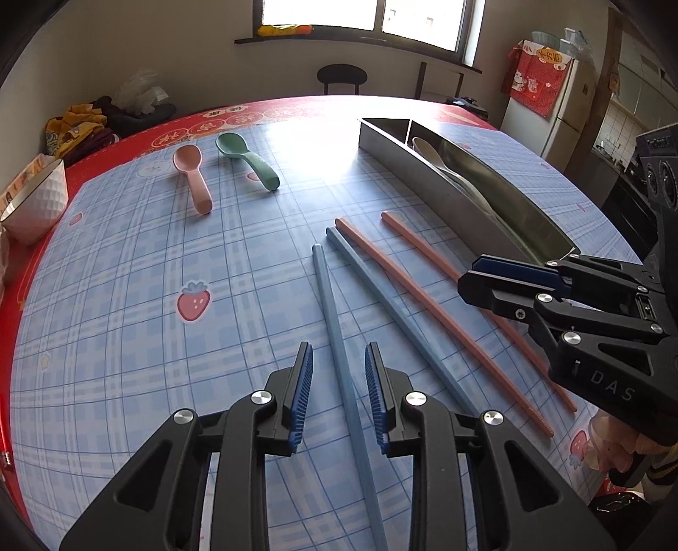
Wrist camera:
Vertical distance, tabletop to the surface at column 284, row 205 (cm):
0.0
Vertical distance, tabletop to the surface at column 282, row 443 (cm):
5.3
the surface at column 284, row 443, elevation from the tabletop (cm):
5.3
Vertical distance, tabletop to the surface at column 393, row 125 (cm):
2.9
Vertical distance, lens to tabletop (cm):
13.3
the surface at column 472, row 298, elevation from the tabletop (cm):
3.7
